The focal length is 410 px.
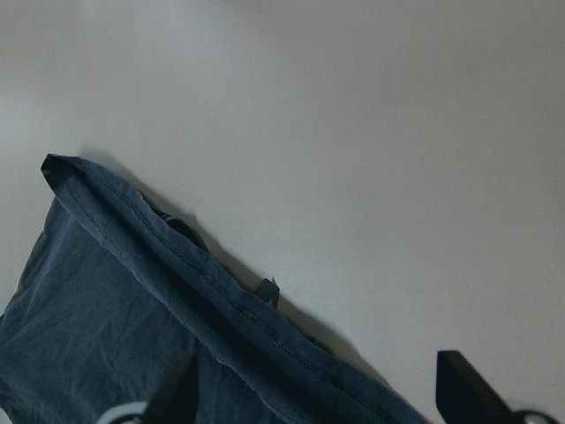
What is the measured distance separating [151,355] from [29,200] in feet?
1.00

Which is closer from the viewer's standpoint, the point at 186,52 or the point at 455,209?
the point at 455,209

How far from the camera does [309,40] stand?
38.9 centimetres

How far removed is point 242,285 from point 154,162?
0.18 meters

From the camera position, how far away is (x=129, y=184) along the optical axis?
463 mm

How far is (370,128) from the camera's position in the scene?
345mm

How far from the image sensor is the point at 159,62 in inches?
19.04

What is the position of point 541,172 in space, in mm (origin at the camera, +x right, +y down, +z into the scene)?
(179, -26, 282)

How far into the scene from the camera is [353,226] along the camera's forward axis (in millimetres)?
342

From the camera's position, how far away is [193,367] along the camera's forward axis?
124mm

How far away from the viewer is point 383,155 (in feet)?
1.10

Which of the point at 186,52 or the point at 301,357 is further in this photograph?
the point at 186,52

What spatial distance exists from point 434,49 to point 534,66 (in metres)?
0.07

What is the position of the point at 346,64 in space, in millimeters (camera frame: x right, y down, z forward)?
(56, -130, 365)

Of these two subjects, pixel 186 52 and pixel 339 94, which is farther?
pixel 186 52

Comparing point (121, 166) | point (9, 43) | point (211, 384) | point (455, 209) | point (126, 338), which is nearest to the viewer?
point (455, 209)

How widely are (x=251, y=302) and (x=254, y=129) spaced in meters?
0.17

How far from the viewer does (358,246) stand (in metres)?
0.34

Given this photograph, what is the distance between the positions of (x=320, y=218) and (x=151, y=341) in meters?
0.22

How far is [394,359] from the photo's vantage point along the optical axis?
314mm

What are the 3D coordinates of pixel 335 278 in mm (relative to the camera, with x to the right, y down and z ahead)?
(43, 57, 343)

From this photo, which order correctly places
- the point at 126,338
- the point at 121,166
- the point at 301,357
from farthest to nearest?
the point at 121,166, the point at 126,338, the point at 301,357
